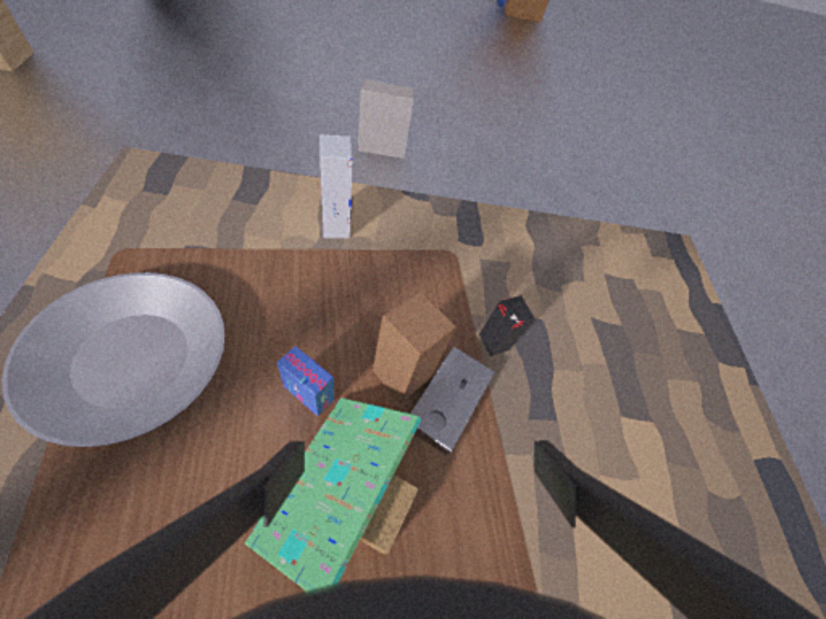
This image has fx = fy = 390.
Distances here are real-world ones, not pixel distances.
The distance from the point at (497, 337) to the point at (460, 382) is 5.6cm.
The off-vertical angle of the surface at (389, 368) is 0°.
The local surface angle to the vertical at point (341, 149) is 89°.
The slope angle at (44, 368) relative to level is 31°.
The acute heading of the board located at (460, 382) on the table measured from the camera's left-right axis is 58°.
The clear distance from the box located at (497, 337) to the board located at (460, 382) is 2.4cm.
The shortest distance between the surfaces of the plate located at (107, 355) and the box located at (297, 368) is 5.3cm.
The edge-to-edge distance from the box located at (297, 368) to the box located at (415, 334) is 4.4cm.
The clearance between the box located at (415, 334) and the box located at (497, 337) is 6.8cm.
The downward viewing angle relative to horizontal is 56°.
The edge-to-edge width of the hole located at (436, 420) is 1.8cm.
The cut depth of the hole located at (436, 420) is 0.5cm.
